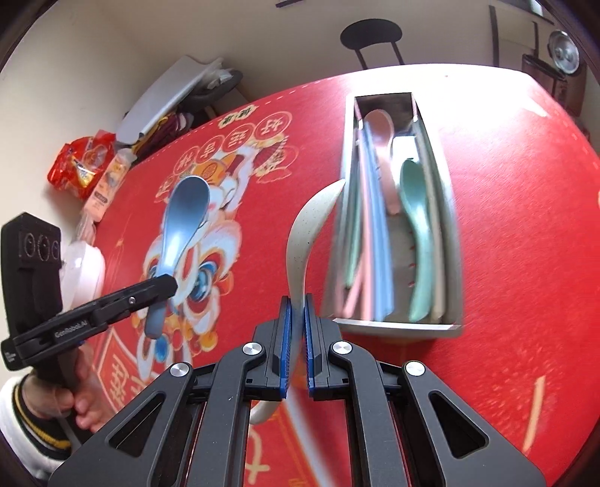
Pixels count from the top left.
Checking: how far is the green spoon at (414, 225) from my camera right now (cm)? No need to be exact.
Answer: 17 centimeters
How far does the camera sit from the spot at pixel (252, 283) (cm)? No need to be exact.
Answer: 24 centimeters
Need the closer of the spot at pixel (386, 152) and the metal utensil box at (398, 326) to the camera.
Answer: the metal utensil box at (398, 326)
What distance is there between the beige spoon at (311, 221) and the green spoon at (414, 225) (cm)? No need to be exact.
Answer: 11 centimeters
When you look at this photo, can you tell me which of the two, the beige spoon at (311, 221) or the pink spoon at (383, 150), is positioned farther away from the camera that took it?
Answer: the pink spoon
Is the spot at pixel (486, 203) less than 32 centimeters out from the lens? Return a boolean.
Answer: true
